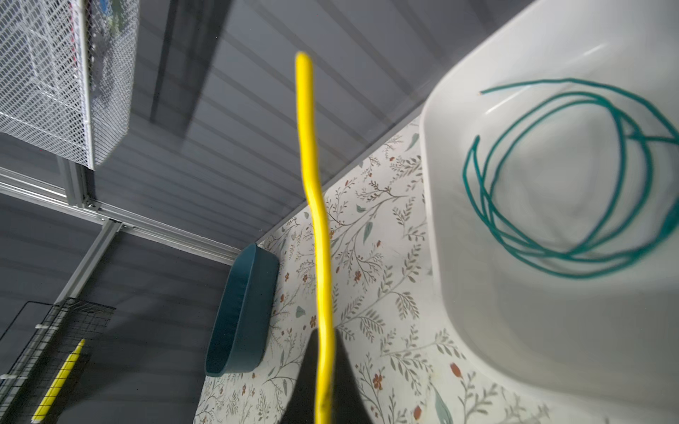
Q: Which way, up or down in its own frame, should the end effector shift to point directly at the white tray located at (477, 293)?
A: down
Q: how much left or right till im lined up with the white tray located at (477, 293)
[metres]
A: right: 0.11 m
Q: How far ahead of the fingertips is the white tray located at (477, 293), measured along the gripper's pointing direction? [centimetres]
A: 7 cm
